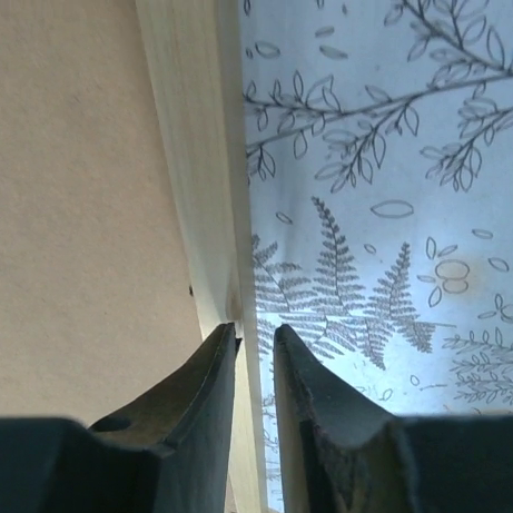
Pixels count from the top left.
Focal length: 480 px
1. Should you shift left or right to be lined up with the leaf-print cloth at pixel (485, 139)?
Right
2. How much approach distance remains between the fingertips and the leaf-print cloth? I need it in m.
About 0.008 m
